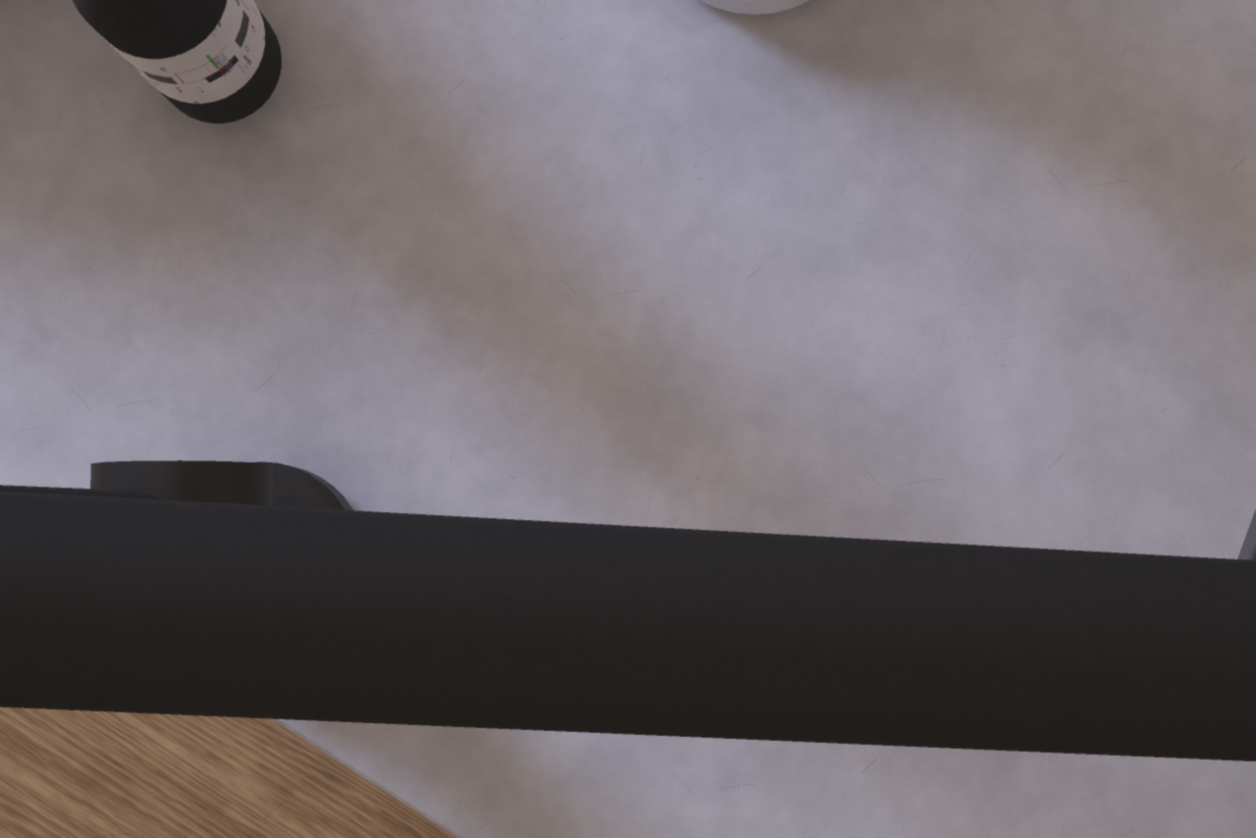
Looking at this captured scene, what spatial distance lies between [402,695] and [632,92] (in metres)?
0.494

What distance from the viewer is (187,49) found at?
748 mm

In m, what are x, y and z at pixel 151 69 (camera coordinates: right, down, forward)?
(-0.201, -0.148, 0.767)

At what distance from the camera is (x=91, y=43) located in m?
0.867

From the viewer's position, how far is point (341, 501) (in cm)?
82.8

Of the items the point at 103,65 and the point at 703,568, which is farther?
the point at 103,65

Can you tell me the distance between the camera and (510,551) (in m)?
0.431

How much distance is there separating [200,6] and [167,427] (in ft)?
0.713

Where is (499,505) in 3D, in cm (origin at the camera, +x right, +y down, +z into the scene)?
(-6.0, 4.1, 85.1)

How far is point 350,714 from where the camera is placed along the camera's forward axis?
0.431m

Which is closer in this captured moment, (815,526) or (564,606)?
(564,606)

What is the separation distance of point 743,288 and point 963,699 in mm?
441

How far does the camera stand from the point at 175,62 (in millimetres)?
756

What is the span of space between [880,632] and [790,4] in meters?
0.490

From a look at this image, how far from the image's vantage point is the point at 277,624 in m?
0.418

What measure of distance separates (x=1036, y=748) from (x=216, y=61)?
488 millimetres

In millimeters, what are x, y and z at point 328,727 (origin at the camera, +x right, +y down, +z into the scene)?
(-139, 143, 844)

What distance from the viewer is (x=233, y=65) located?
795 millimetres

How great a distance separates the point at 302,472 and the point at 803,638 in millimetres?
434

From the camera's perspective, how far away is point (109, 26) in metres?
0.719
